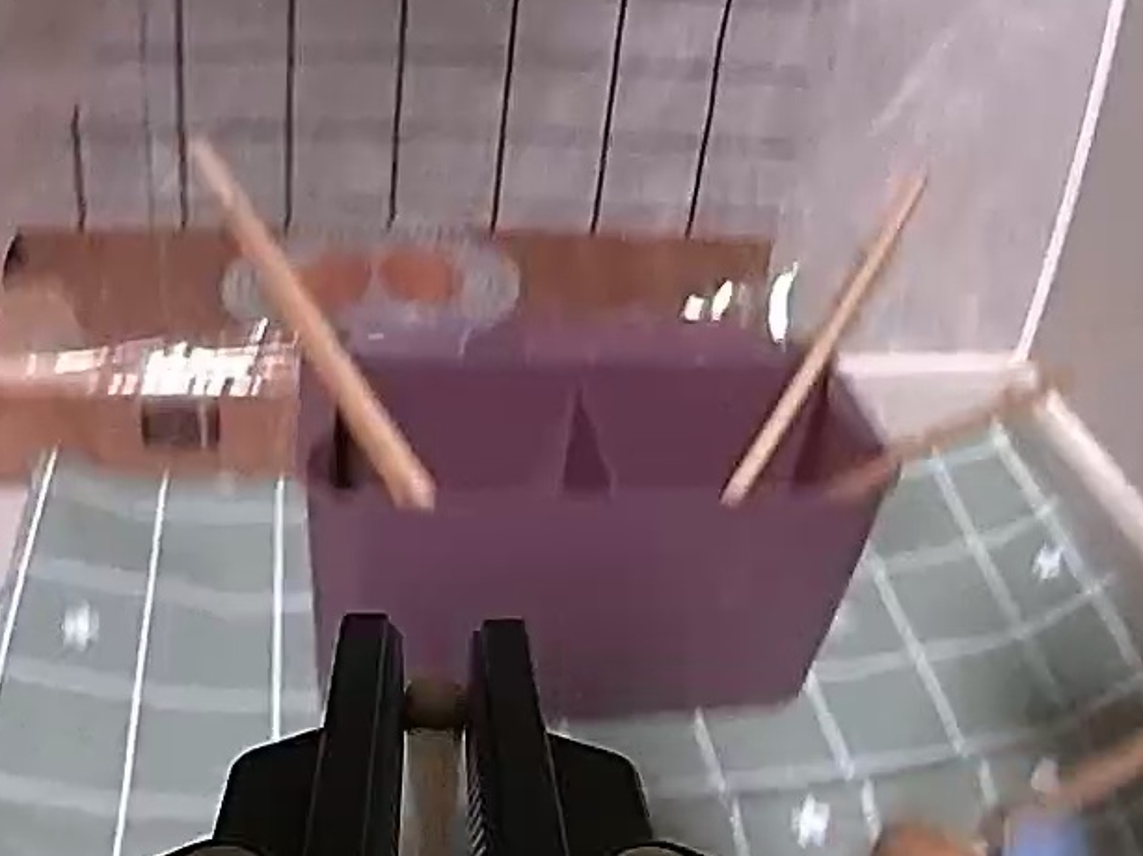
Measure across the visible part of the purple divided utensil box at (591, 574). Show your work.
Real size ≈ 13.6 cm
Edge pixels: (591, 326), (591, 713)
Apparent size = 713 - 326 = 387 px
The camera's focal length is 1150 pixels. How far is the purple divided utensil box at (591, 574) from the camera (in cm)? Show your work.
Depth = focal length × real size / apparent size = 1150 × 13.6 / 387 = 40.4 cm
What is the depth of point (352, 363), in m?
0.388
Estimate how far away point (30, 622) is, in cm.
39.2
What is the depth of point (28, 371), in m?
0.459
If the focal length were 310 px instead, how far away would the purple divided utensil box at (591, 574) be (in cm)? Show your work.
Depth = focal length × real size / apparent size = 310 × 13.6 / 387 = 10.9 cm
